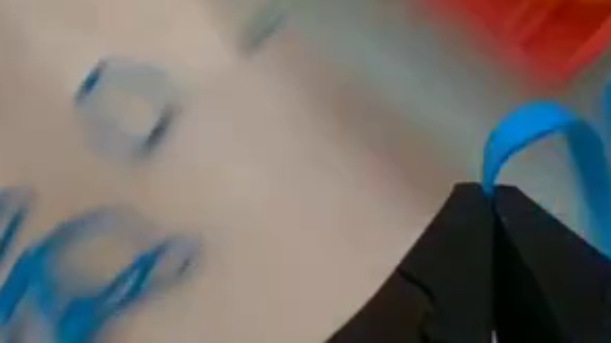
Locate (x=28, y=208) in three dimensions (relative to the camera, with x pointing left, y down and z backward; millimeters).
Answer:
(162, 20, -446)

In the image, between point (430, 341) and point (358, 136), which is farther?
point (358, 136)

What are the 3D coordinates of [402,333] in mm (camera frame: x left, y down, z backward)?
(-9, 15, -63)

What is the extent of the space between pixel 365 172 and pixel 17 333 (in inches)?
8.35

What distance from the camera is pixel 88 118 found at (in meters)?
0.454

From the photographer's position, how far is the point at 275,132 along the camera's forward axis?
1.385ft

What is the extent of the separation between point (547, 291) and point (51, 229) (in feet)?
1.338

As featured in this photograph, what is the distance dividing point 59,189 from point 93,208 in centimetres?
2.6

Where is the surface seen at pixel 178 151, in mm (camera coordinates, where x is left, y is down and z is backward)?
(74, -13, -433)

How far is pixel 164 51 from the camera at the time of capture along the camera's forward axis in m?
0.457

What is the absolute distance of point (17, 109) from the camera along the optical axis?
468mm

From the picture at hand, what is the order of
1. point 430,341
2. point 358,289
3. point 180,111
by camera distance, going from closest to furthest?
point 430,341, point 358,289, point 180,111

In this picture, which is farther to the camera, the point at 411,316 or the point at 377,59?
the point at 377,59

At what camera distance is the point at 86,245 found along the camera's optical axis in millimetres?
430

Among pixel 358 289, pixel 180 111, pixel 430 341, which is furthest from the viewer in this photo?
pixel 180 111

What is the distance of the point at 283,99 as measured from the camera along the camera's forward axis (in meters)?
0.427

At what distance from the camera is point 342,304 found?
1.261ft

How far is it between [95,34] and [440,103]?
23.4 centimetres

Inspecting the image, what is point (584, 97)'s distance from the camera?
0.232 metres

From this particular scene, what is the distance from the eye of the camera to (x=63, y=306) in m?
0.421

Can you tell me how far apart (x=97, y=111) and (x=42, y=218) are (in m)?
0.071

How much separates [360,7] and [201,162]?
138mm

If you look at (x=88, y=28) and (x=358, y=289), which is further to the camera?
(x=88, y=28)
